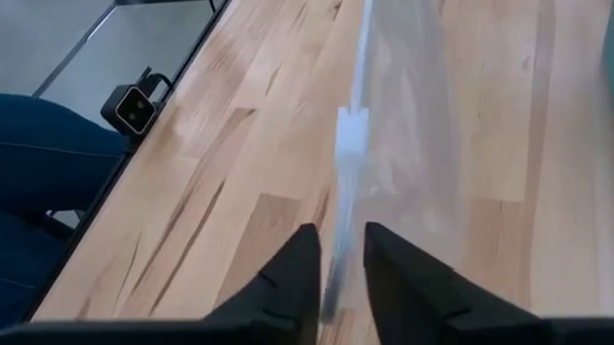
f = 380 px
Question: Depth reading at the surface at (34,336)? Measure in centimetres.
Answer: 3.4cm

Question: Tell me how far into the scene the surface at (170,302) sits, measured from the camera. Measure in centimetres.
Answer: 33.0cm

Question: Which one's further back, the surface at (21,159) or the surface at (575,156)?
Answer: The surface at (21,159)

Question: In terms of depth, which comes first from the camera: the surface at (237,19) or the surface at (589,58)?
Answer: The surface at (589,58)

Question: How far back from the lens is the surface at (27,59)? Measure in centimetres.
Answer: 245.8cm

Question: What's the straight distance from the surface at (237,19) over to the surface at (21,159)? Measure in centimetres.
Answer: 51.9cm

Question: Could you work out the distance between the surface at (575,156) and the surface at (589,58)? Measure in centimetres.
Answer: 10.9cm

